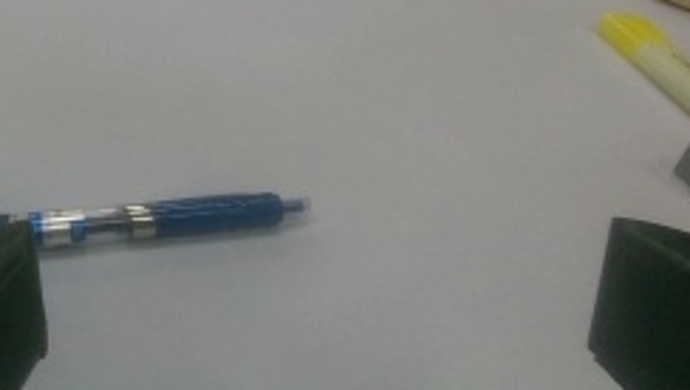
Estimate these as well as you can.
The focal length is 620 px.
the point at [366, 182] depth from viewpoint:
24.2 centimeters
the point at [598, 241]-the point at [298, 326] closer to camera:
the point at [298, 326]
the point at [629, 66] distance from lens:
38.0 centimeters
